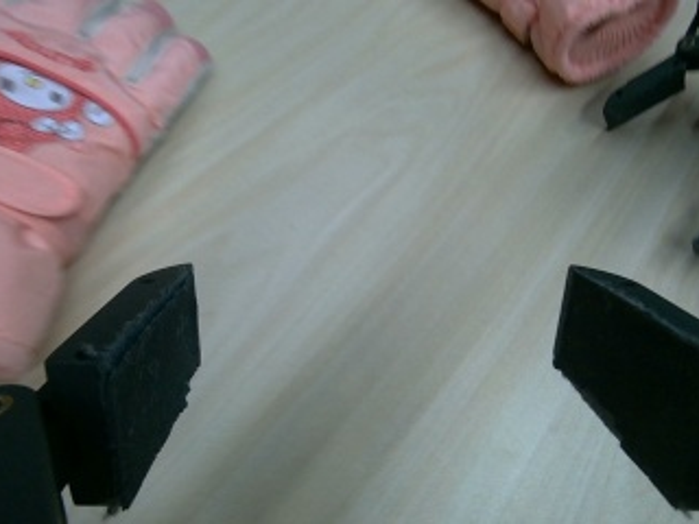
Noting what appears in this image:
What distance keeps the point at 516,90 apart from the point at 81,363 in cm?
27.8

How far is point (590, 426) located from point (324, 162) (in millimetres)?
163

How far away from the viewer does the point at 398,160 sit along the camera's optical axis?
0.240 meters

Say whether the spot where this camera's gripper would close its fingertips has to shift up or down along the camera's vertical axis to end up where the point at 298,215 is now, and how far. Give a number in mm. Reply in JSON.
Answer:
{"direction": "up", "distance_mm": 29}

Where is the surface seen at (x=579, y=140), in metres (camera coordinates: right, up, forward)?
(0.128, 0.067, 0.265)

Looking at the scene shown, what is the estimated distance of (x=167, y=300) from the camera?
0.079 meters

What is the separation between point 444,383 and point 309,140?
13.3 centimetres

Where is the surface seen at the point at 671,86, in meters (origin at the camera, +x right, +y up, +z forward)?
(0.167, 0.091, 0.249)

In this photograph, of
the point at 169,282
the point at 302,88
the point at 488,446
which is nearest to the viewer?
the point at 169,282

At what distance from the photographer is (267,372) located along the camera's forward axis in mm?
182

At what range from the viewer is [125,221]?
20.3 cm

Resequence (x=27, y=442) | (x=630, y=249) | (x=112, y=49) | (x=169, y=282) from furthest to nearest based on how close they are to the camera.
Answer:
(x=630, y=249)
(x=112, y=49)
(x=169, y=282)
(x=27, y=442)

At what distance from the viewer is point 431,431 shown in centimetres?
18.1

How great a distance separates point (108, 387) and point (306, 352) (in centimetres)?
12.9

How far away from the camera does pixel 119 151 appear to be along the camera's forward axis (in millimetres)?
190

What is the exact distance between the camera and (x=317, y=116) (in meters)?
0.247

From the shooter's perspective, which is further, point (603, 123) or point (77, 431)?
point (603, 123)

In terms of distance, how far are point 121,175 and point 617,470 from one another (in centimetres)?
22.9

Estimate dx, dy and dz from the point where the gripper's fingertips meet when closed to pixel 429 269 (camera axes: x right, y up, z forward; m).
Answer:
(0.029, 0.004, 0.099)

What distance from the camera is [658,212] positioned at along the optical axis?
24.8cm

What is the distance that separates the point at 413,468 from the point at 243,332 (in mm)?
82

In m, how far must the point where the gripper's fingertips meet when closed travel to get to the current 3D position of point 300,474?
0.090

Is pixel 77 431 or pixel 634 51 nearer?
pixel 77 431

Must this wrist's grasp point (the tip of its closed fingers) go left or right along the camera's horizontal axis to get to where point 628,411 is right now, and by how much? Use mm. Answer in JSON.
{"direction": "right", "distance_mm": 35}

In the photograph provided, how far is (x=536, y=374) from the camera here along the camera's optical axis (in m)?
0.197

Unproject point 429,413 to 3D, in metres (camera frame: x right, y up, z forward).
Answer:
(0.031, -0.059, 0.184)

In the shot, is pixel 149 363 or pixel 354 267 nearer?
pixel 149 363
